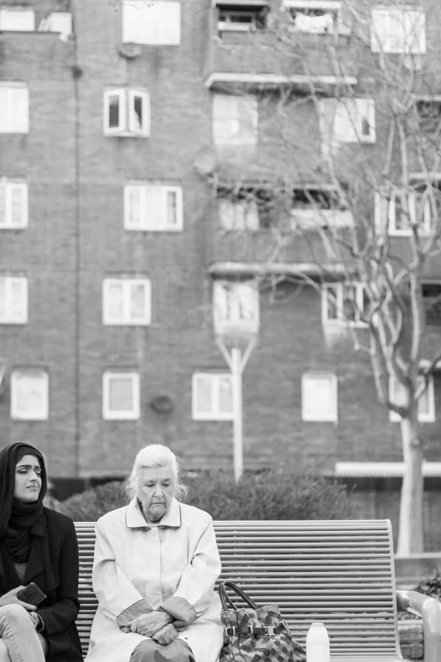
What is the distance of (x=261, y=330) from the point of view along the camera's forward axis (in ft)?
156

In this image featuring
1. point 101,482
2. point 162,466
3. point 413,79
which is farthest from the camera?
point 101,482

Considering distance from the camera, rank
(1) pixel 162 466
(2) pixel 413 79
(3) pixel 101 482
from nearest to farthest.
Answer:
(1) pixel 162 466 < (2) pixel 413 79 < (3) pixel 101 482

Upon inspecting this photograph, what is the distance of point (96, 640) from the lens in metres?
7.12

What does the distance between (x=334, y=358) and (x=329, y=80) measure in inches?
495

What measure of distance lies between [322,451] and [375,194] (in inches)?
590

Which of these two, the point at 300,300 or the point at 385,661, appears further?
the point at 300,300

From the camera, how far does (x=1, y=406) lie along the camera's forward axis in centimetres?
4640

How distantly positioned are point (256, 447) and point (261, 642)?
130 ft

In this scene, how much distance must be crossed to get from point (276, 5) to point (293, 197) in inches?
247

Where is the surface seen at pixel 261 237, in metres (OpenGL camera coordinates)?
(1.22, 2.77, -46.00)

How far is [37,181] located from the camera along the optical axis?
46546 mm

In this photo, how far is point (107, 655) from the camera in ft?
22.8

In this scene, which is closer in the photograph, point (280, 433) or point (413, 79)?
point (413, 79)

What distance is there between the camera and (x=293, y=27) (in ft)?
119

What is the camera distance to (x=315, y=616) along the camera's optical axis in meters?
8.03

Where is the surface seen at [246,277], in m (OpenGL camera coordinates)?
(0.79, 1.62, -47.17)

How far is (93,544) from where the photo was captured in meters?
7.79

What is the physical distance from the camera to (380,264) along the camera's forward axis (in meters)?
32.3

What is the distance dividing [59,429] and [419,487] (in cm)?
1549

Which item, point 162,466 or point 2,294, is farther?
point 2,294

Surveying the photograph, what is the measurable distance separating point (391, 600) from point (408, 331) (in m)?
29.2

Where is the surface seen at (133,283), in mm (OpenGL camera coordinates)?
(-2632, 1442, -46831)
